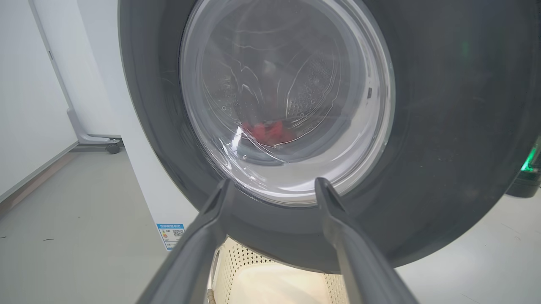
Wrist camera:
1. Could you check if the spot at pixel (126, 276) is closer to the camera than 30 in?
yes
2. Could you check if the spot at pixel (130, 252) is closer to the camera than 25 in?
yes
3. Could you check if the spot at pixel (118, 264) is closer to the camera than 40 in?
yes
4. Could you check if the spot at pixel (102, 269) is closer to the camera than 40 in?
yes
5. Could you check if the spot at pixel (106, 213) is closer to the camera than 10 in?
no
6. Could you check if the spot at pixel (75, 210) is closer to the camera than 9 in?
no
